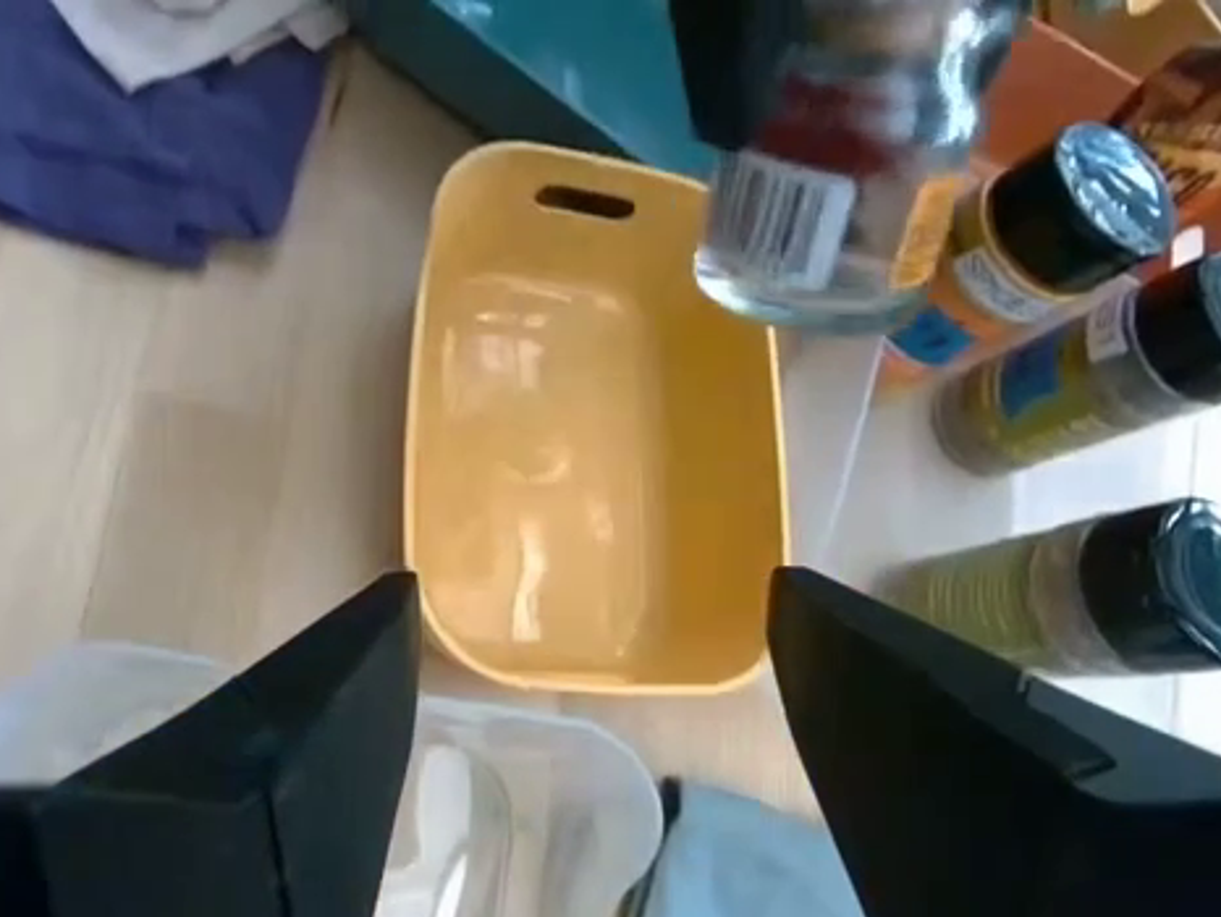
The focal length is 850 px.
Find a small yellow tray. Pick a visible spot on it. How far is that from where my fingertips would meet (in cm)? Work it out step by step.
Where the fingertips would meet: pixel (590, 616), depth ≈ 10.9 cm
Small yellow tray: pixel (585, 499), depth ≈ 28.4 cm
Forward = object depth - fingertip depth = 28.4 - 10.9 = 17.5 cm
Right of the fingertips ≈ 1.5 cm
Down from the fingertips ≈ -0.9 cm
Distance = √(forward² + right² + down²) = √(17.5² + 1.5² + (-0.9)²) = 17.6 cm
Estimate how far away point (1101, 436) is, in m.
0.29
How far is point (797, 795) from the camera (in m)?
0.28
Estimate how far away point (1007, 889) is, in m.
0.06
